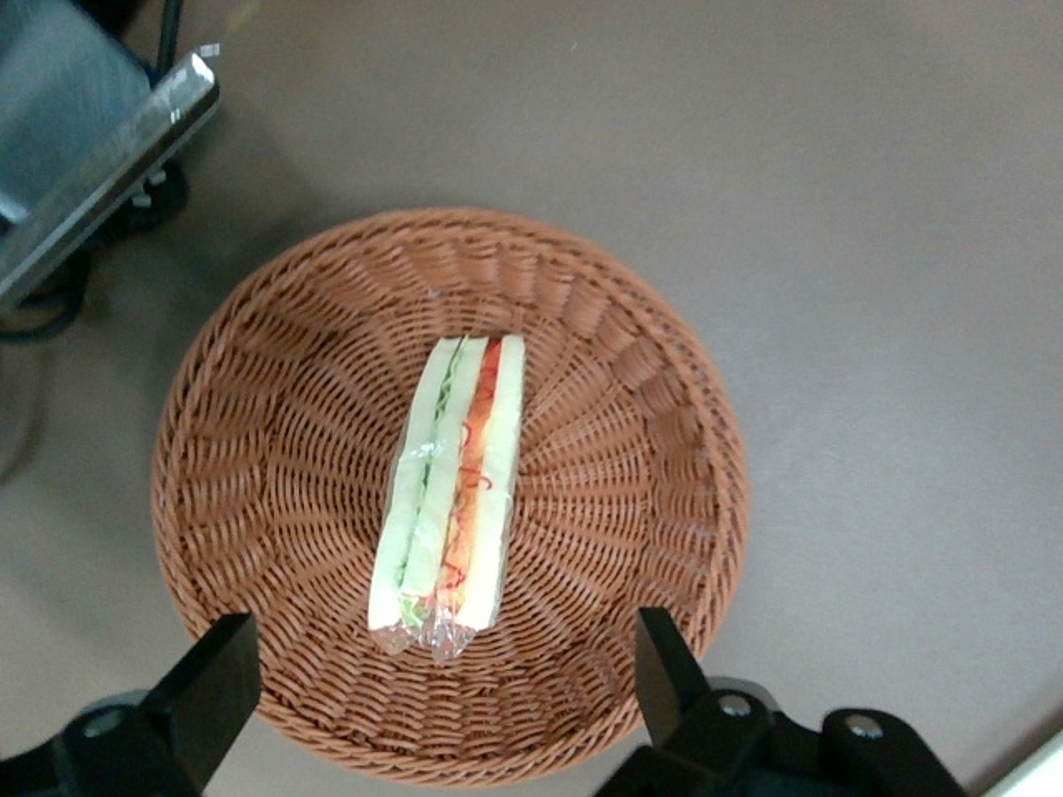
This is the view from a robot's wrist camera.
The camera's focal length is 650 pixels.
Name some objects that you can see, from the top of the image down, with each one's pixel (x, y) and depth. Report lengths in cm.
1. brown wicker basket: [279, 429], 35.0 cm
2. wrapped sandwich: [439, 572], 24.8 cm

